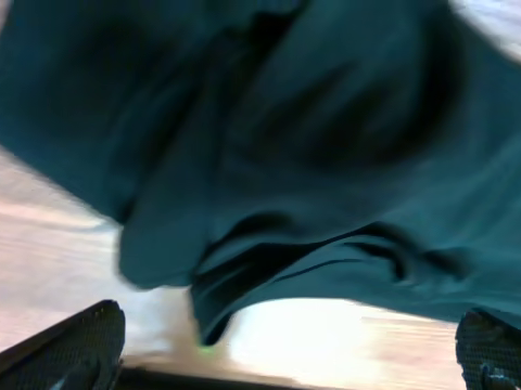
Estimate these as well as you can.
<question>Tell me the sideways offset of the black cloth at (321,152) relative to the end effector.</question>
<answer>right 0.6 inches</answer>
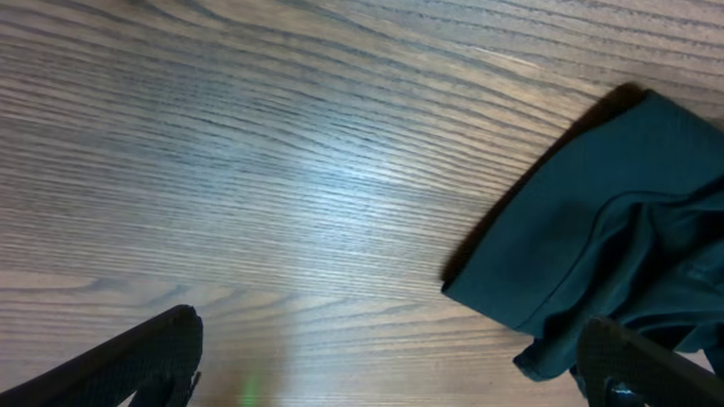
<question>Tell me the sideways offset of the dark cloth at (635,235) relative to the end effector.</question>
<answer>right 5.4 inches</answer>
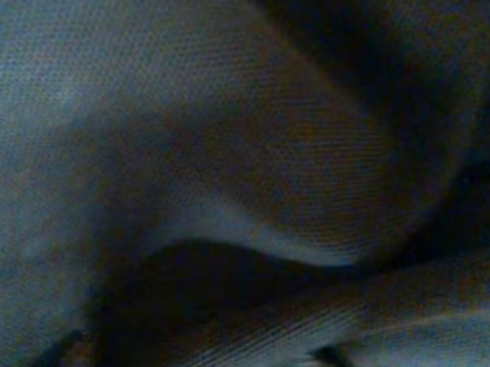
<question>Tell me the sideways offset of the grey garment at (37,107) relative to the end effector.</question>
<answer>left 1.0 inches</answer>
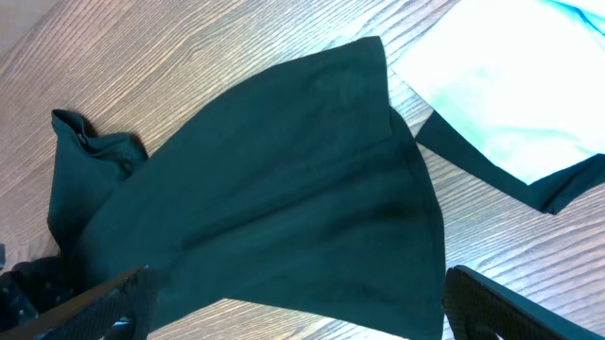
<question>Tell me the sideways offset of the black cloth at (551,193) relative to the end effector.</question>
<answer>right 9.5 inches</answer>
